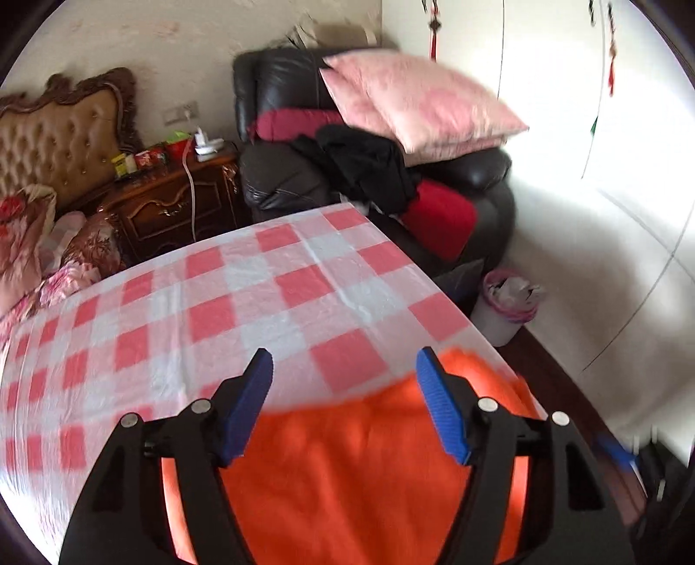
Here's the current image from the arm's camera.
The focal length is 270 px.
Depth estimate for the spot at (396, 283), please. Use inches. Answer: 12.7
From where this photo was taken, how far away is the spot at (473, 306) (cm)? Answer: 104.5
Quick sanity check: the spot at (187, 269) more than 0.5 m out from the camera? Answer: nope
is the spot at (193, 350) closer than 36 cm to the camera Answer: yep
